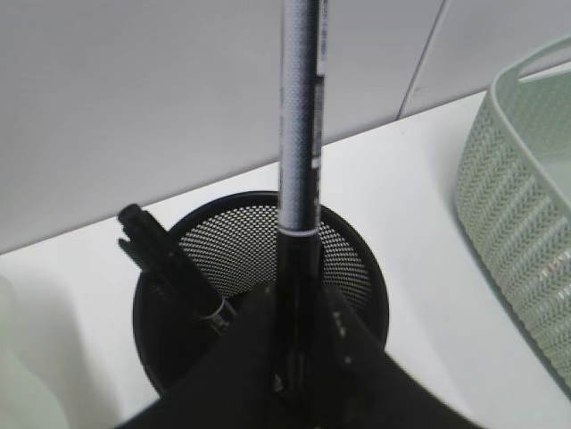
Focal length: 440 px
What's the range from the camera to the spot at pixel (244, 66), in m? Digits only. 0.228
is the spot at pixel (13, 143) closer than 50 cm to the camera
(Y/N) Y.
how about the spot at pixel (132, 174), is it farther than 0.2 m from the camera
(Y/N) Y.
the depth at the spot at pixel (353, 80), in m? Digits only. 0.278
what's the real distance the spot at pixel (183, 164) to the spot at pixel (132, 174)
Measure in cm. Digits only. 3.0
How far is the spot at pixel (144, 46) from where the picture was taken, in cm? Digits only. 19.3
